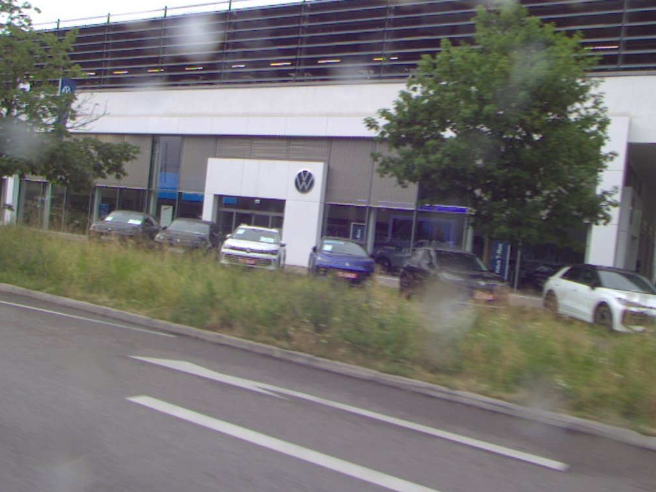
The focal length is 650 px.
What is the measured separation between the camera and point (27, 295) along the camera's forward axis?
1199cm

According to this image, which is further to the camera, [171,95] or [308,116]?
[171,95]

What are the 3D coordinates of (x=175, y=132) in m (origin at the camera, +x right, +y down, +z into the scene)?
(-8.30, -5.90, 35.16)

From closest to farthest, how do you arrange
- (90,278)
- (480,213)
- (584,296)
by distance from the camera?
(90,278), (584,296), (480,213)

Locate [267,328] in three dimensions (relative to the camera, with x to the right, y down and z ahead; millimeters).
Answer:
(-916, 1198, 9694)

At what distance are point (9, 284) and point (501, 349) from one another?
30.6ft

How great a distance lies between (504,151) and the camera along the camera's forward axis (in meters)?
17.0

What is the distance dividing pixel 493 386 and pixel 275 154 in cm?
2558

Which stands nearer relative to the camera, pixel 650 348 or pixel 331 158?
pixel 650 348

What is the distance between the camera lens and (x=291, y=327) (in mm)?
9697

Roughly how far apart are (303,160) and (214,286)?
68.3ft

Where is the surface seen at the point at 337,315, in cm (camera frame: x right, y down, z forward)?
(14, 105, 1009)

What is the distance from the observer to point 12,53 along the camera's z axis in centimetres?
1632

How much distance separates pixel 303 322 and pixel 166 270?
3.20m

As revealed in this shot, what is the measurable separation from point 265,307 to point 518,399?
4.10 meters

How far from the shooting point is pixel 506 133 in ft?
53.4

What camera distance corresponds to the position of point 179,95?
117 feet

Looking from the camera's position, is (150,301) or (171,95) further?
(171,95)

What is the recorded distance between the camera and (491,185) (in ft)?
56.8

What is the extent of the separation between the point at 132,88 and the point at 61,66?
24.0 m

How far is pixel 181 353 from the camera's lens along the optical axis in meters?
8.49

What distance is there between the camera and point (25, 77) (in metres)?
16.8

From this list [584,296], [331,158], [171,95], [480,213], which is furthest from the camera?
[171,95]
